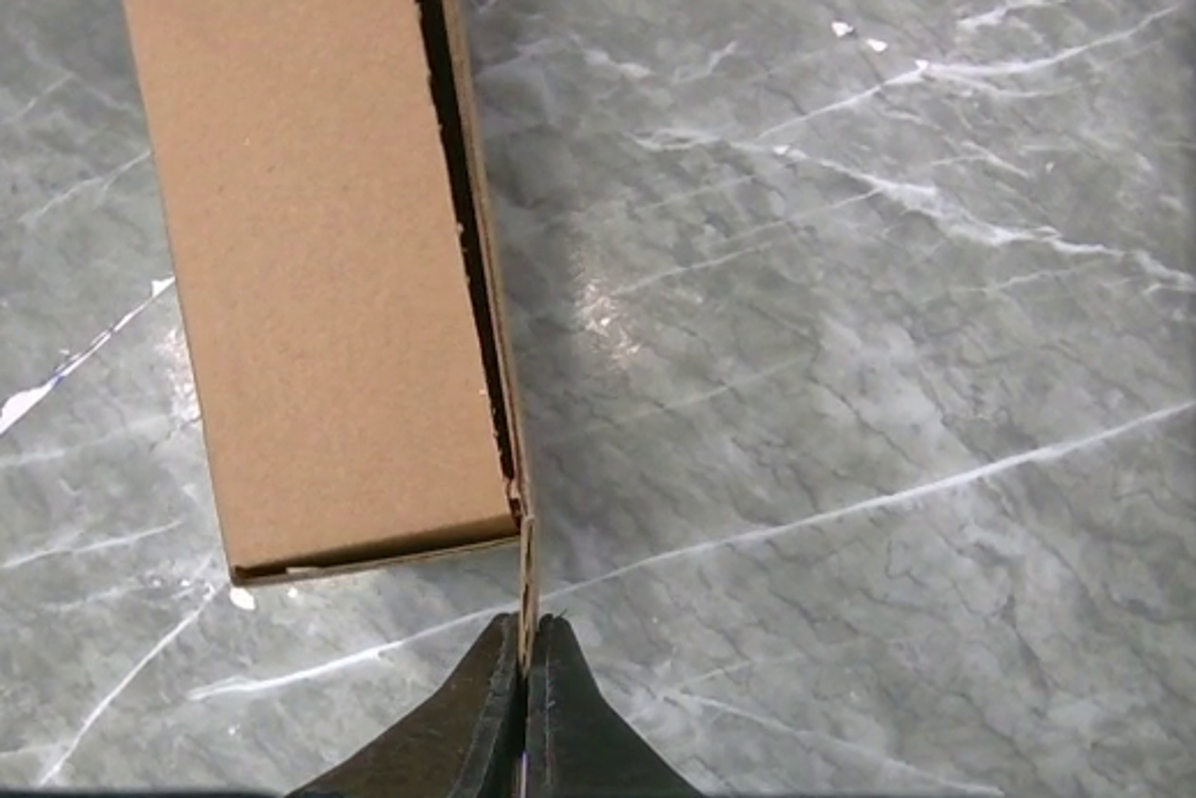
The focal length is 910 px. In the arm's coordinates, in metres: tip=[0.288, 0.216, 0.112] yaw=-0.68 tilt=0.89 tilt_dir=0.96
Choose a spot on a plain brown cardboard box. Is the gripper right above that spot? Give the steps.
Plain brown cardboard box: at (316, 144)
Where the gripper would land: (578, 599)
Error right in the picture ≈ -0.035 m
Error up in the picture ≈ 0.083 m
Picture right, in the arm's axes = (cos(yaw), sin(yaw)) = (cos(-0.68), sin(-0.68)) = (0.778, -0.629)
Picture up, in the arm's axes = (-sin(yaw), cos(yaw)) = (0.629, 0.778)
Move = error right × picture right + error up × picture up = -0.035 × (0.778, -0.629) + 0.083 × (0.629, 0.778) = (0.025, 0.087) m
Goal = tip + move = (0.288, 0.216) + (0.025, 0.087) = (0.313, 0.303) m
Distance to move = √(0.025² + 0.087²) = 0.091 m
Lined up (within 0.02 m)? 0.091 ≥ 0.02, so no
